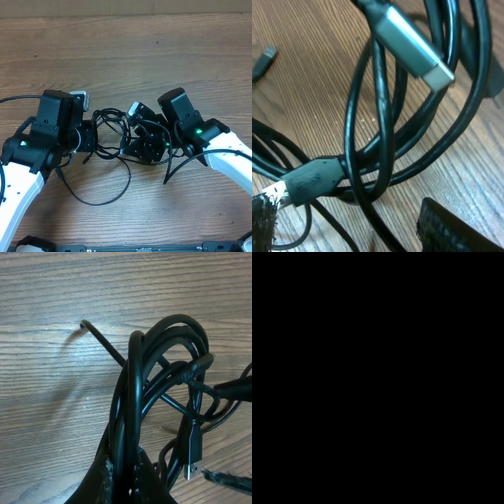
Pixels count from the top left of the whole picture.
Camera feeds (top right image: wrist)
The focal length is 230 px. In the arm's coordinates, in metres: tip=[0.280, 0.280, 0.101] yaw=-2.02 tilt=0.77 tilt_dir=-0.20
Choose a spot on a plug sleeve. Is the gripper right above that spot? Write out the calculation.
Plug sleeve: pixel (314, 178)
Where the gripper would land: (379, 203)
Error right in the picture ≈ -0.014 m
Error up in the picture ≈ 0.012 m
Picture right, in the arm's axes = (cos(yaw), sin(yaw)) = (cos(-2.02), sin(-2.02)) = (-0.434, -0.901)
Picture up, in the arm's axes = (-sin(yaw), cos(yaw)) = (0.901, -0.434)
Move = error right × picture right + error up × picture up = -0.014 × (-0.434, -0.901) + 0.012 × (0.901, -0.434) = (0.017, 0.007) m
Goal = tip + move = (0.280, 0.280) + (0.017, 0.007) = (0.297, 0.287) m
Length of the move = √(0.017² + 0.007²) = 0.018 m
Lined up (within 0.02 m)? 0.018 < 0.02, so yes
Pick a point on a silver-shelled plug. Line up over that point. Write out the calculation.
Silver-shelled plug: pixel (415, 48)
Where the gripper would land: (379, 203)
Error right in the picture ≈ 0.029 m
Error up in the picture ≈ 0.046 m
Picture right, in the arm's axes = (cos(yaw), sin(yaw)) = (cos(-2.02), sin(-2.02)) = (-0.434, -0.901)
Picture up, in the arm's axes = (-sin(yaw), cos(yaw)) = (0.901, -0.434)
Move = error right × picture right + error up × picture up = 0.029 × (-0.434, -0.901) + 0.046 × (0.901, -0.434) = (0.029, -0.046) m
Goal = tip + move = (0.280, 0.280) + (0.029, -0.046) = (0.309, 0.234) m
Length of the move = √(0.029² + (-0.046)²) = 0.054 m
Lined up already (within 0.02 m)? 0.054 ≥ 0.02, so no
